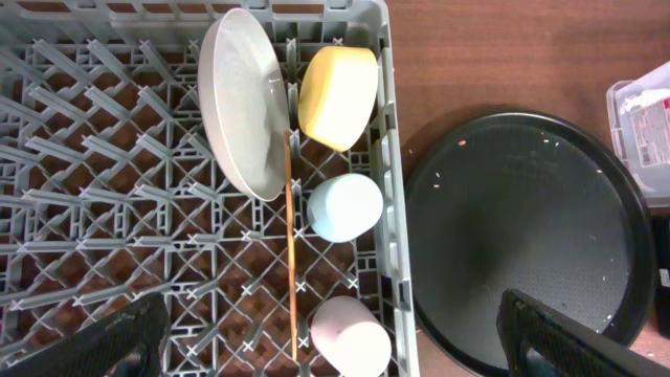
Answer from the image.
- camera-nearest of point (425, 125) and point (245, 187): point (245, 187)
- viewer distance to point (448, 314): 0.44 m
- Euclidean point (245, 187)–point (510, 181): 0.37 m
- point-to-point distance point (448, 314)–point (217, 199): 0.33 m
- distance from point (18, 206) to point (425, 125): 0.51 m
- distance from camera to point (275, 28): 0.43 m
- distance from camera to point (18, 206): 0.39 m
- lens-to-point (510, 181) distance: 0.47 m
